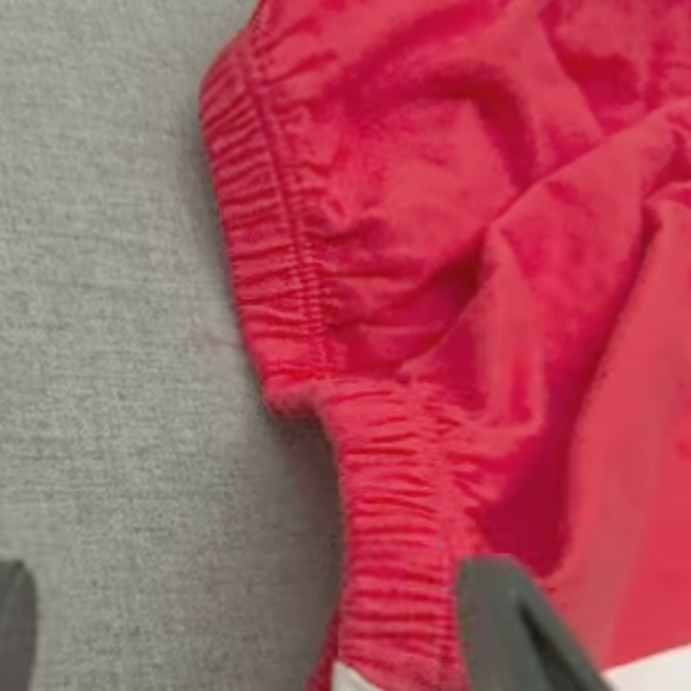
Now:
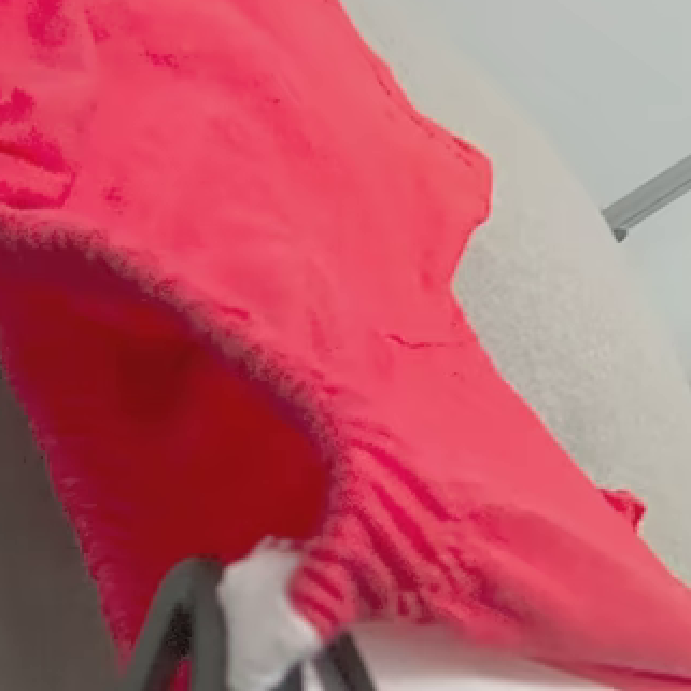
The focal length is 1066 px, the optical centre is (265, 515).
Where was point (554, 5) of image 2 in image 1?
out of view
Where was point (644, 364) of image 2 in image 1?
out of view
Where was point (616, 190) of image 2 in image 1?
out of view
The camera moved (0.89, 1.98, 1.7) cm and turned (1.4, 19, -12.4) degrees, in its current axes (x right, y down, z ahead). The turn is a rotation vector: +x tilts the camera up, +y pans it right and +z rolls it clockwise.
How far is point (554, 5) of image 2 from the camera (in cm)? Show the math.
In image 1: out of view, so can't triangulate
Depth by eye ≈ 100.6 cm
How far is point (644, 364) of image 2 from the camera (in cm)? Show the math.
In image 1: out of view, so can't triangulate
Depth by eye ≈ 58.1 cm
